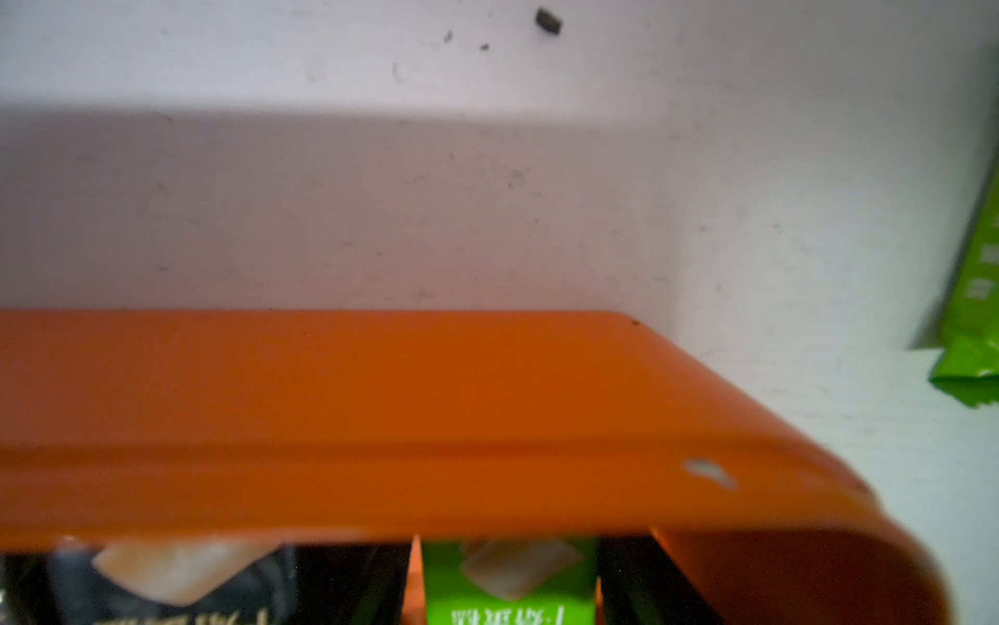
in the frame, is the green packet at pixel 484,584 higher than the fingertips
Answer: No.
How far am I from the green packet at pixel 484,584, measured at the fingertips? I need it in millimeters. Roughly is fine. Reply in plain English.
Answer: From the end effector fingertips to the green packet at pixel 484,584 it is 25 millimeters.
